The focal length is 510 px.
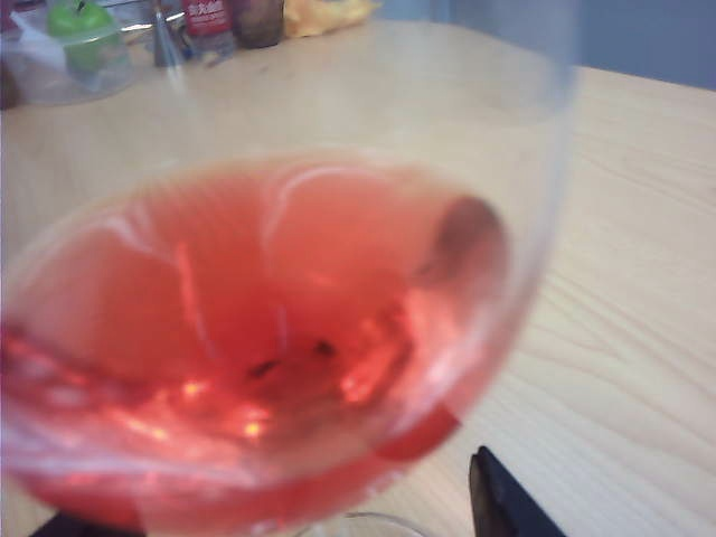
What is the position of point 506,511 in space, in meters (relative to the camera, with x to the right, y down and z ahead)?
(0.022, 0.038, 0.079)

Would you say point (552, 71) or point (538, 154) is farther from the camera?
point (552, 71)

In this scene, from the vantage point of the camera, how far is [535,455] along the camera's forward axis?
0.616 ft

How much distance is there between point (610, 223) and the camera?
1.023 feet

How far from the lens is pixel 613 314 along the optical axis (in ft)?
0.805

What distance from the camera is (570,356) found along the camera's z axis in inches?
8.91

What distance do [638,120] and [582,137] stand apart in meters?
0.061

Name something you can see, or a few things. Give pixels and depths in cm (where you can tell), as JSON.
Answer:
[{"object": "table", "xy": [627, 281], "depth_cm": 26.4}, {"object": "goblet", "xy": [270, 337]}]

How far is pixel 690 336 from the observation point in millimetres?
228

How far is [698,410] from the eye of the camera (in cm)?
19.6

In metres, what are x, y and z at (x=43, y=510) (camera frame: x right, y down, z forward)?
(-0.121, 0.092, 0.191)

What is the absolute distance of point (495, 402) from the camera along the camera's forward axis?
210 millimetres

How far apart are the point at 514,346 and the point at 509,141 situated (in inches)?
9.83

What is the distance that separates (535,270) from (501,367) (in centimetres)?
7.8

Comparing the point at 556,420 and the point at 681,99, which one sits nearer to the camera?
the point at 556,420

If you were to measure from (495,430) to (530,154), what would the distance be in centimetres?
27.0

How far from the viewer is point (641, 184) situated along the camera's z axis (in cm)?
34.8

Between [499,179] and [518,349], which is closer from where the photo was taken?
[518,349]
